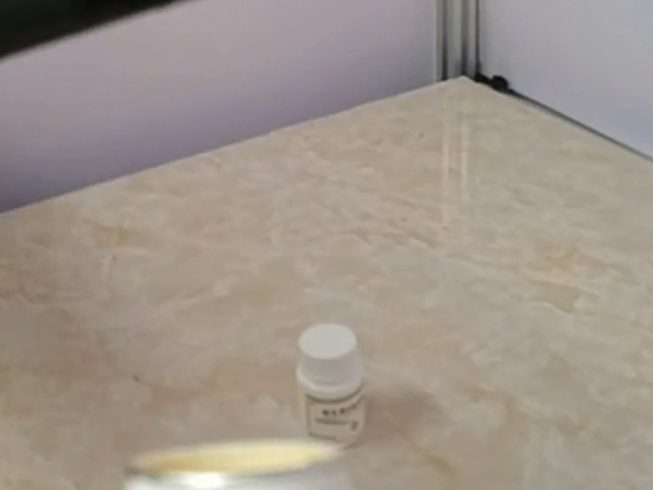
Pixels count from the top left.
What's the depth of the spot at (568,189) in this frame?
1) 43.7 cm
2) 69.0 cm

2

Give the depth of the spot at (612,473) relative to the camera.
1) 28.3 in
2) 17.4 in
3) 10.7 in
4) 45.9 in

2

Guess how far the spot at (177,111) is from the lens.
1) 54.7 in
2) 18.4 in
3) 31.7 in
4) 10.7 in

3

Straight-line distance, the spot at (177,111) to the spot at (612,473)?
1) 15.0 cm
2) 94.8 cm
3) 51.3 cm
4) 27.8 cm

3

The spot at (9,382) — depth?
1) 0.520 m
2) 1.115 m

1

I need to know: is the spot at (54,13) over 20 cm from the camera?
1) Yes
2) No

2

